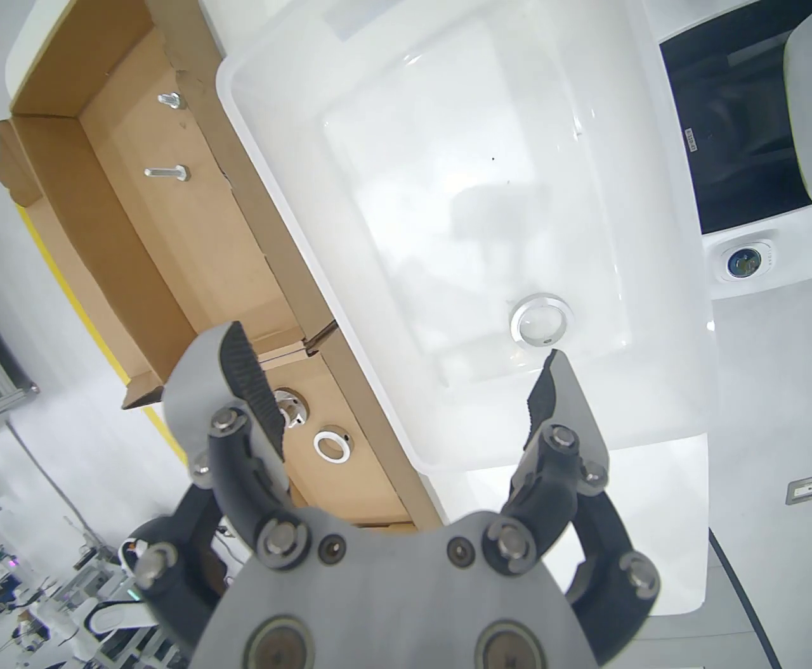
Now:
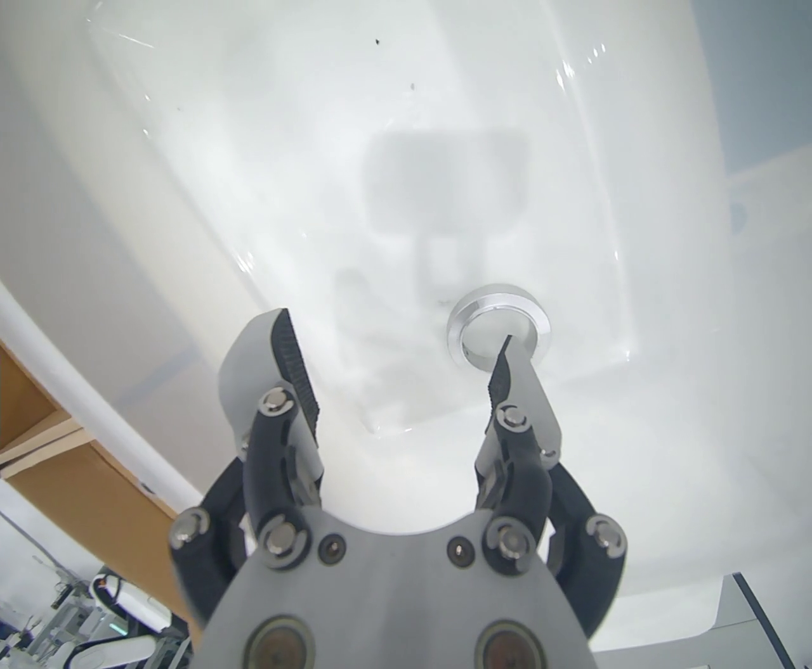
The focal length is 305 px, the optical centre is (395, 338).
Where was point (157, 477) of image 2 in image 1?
[365, 368]
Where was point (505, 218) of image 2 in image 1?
[552, 254]
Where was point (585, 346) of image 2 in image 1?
[596, 335]
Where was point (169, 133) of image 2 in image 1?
[360, 189]
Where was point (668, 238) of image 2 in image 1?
[649, 272]
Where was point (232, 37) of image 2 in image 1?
[410, 143]
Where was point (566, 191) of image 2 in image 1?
[589, 241]
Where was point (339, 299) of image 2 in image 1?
[443, 294]
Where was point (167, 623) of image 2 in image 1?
hidden
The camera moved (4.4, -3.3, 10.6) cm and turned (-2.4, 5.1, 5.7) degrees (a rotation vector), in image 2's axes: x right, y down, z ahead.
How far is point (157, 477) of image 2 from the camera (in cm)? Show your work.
In image 1: (365, 368)
Lens distortion: too large to triangulate
Depth ≈ 9.9 cm
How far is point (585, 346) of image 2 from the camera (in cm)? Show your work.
In image 1: (596, 335)
Lens distortion: small
With the camera's turn undone = (596, 335) rotated by (2.4, -5.1, -5.7) degrees = (558, 305)
Parallax in y = 305 - 346 = -41 px
Pixels from centre = 305 - 338 = -33 px
Depth = (focal length × move down - pixels from centre × move ahead) / parallax = (305 × (-3.3) - (-33) × 10.6) / (-41) = (-1006.5 - (-349.8)) / (-41) = -656.7 / (-41) = 16.0 cm
